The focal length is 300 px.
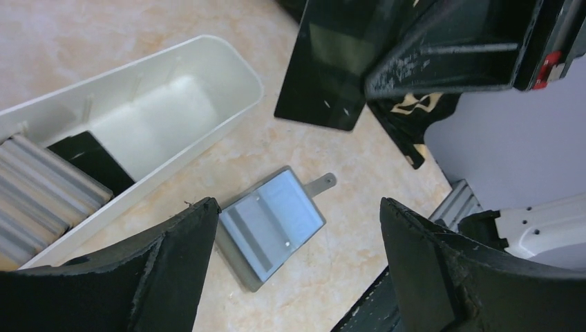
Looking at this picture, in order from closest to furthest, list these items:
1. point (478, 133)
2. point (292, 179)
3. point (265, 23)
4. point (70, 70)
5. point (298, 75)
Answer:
point (298, 75) < point (70, 70) < point (292, 179) < point (265, 23) < point (478, 133)

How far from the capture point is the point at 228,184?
1.265 feet

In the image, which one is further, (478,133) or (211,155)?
(478,133)

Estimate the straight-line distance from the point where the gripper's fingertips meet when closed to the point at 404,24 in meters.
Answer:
0.110

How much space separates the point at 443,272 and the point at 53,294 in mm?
88

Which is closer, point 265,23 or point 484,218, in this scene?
point 484,218

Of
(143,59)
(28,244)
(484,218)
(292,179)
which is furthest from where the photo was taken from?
(484,218)

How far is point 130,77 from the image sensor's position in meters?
0.305

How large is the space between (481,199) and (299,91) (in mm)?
787

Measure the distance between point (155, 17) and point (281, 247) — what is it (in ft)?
1.197

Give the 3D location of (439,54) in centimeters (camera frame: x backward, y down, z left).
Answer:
(-16.1, -6.0, -7.7)

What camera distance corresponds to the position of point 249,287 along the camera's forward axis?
0.340 meters

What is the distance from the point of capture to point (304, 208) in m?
0.427

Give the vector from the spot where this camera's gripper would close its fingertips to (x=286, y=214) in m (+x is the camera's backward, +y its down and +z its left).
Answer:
(-0.259, 0.047, 0.016)

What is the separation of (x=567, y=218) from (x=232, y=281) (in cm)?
43.7

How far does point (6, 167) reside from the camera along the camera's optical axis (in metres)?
0.226

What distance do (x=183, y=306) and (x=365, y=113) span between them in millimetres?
586

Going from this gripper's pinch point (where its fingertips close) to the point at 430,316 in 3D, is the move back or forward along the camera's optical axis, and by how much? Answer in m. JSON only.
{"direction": "back", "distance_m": 0.059}

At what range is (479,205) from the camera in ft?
2.550

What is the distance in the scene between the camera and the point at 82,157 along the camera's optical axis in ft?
0.974

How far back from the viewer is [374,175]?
1.881ft

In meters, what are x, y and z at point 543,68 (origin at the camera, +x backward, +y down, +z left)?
(-0.150, -0.050, -0.125)

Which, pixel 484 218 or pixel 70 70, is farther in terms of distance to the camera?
pixel 484 218

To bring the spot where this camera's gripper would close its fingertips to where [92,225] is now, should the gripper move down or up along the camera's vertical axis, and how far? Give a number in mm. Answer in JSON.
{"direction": "down", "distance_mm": 29}

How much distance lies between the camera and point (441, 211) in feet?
2.152

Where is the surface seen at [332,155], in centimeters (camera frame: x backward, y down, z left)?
(-52.5, -1.9, -6.1)

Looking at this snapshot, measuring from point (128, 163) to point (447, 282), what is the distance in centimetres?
33.3
